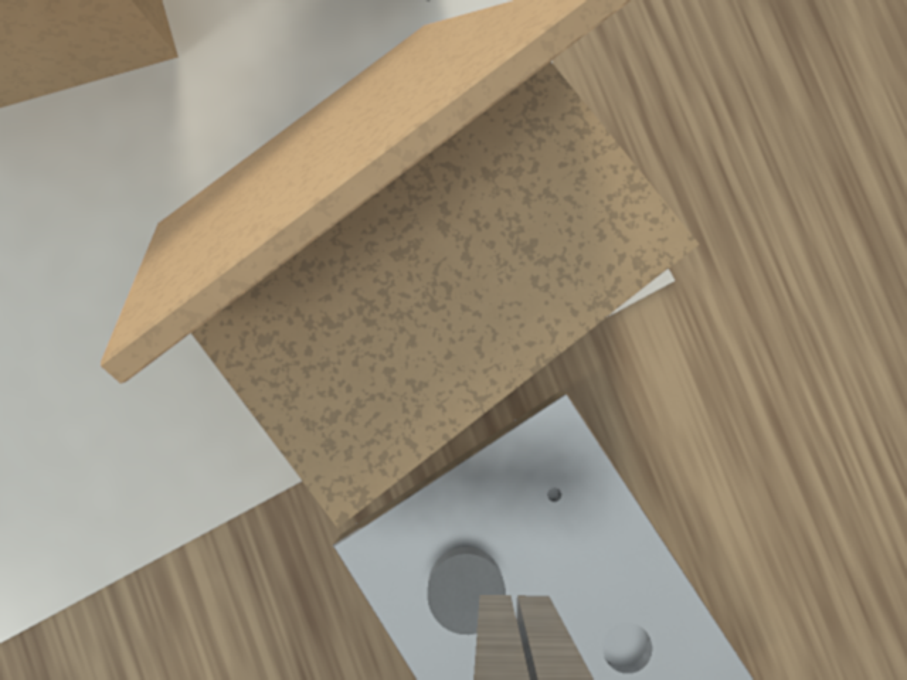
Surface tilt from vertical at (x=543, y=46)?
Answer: About 59 deg
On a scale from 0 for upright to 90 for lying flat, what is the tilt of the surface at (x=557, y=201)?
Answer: About 90 deg
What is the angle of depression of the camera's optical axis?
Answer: About 86 deg
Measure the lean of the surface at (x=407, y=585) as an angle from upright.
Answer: About 90 deg
